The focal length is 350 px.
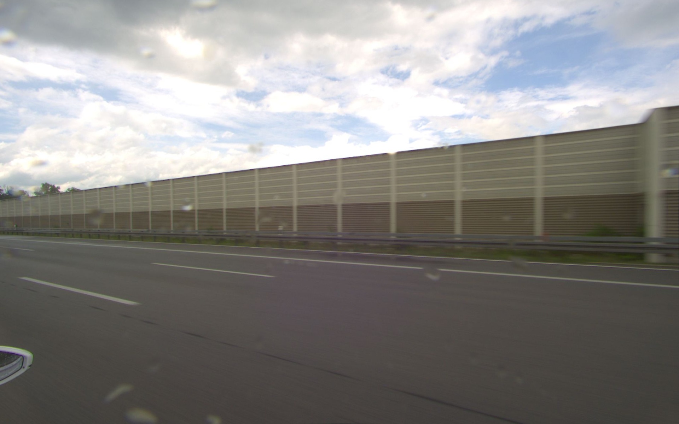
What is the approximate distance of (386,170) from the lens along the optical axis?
72.8 feet

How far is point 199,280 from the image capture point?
358 inches

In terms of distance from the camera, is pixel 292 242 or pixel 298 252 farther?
pixel 292 242

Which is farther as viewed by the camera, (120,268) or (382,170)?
(382,170)

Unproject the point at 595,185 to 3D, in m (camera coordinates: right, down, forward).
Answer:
(12.12, -1.49, 16.46)

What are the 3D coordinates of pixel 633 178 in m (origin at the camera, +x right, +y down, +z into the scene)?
(13.27, -1.75, 15.72)

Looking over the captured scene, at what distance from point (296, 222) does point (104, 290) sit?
733 inches

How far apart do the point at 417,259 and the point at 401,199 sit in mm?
7769

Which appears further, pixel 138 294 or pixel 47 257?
pixel 47 257

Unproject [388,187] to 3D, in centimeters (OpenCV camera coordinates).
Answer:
(312, -190, 2217)

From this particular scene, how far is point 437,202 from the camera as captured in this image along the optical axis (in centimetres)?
2030

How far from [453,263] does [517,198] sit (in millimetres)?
7642

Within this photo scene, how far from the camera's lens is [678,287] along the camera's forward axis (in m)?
8.24

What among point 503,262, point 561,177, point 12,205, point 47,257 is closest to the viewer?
point 503,262

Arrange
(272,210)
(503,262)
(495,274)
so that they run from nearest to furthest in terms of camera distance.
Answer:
1. (495,274)
2. (503,262)
3. (272,210)

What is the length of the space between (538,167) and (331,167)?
12720mm

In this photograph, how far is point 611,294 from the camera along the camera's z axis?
7.34 metres

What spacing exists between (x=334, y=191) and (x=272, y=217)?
6.09 metres

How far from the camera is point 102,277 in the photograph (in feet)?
30.9

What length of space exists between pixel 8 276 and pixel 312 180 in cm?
1781

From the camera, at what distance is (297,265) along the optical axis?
12.4 m

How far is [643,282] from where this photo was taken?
345 inches

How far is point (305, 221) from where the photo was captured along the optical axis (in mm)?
25575
